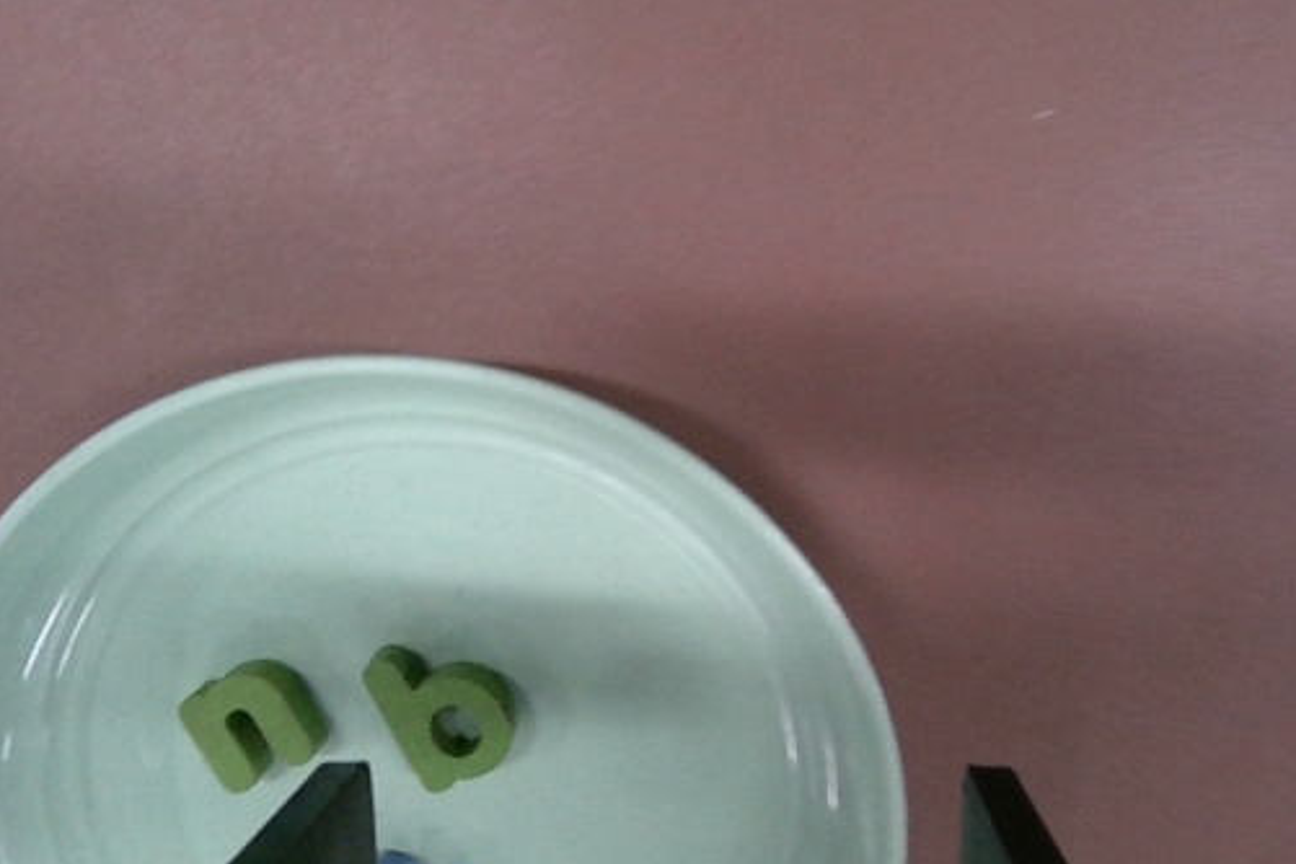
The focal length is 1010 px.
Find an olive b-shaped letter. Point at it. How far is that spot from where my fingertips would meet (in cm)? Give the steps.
Where the fingertips would meet: pixel (667, 822), depth ≈ 16.4 cm
Olive b-shaped letter: pixel (448, 715), depth ≈ 21.5 cm
Ahead = object depth − fingertip depth = 21.5 − 16.4 = 5.1 cm
Right of the fingertips ≈ -5.0 cm
Down from the fingertips ≈ -0.4 cm
Total distance = √(ahead² + right² + down²) = √(5.1² + (-5.0)² + (-0.4)²) = 7.2 cm
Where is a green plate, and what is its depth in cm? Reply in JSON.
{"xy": [316, 510], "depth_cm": 20.8}
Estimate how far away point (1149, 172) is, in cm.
20.2
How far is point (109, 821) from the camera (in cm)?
22.0
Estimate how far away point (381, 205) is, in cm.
20.2
